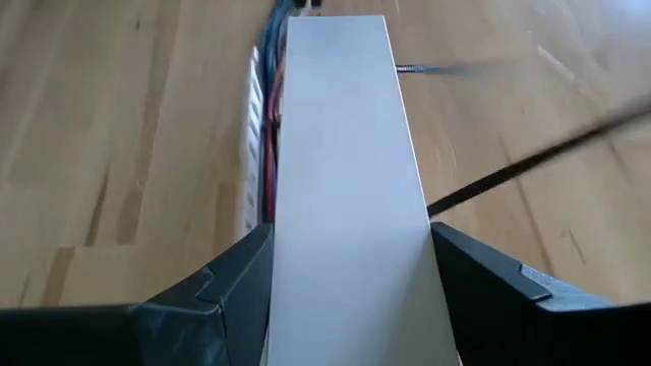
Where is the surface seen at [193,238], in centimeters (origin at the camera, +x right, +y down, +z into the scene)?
(-7.3, 3.0, 18.2)

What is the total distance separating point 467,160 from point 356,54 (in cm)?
10.2

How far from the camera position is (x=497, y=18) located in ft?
0.84

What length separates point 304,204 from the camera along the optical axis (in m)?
0.10

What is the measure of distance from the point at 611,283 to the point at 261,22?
0.917ft

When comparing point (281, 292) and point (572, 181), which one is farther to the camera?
point (572, 181)

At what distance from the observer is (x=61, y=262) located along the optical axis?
17.7 centimetres

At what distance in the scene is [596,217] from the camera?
0.19 meters

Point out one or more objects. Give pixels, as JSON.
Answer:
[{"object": "cables", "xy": [271, 112]}]

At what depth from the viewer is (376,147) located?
0.12 meters

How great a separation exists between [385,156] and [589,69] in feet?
0.71

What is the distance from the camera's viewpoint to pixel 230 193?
0.19 m

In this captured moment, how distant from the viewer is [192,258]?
0.18 metres

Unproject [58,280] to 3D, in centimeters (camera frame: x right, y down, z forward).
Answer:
(-14.1, 5.1, 17.3)

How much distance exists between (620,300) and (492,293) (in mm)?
154

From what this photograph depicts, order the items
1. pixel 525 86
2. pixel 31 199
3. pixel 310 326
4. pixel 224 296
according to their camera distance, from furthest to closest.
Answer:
1. pixel 525 86
2. pixel 31 199
3. pixel 310 326
4. pixel 224 296

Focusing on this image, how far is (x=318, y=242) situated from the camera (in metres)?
0.10

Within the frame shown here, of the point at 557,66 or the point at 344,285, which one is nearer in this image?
the point at 344,285
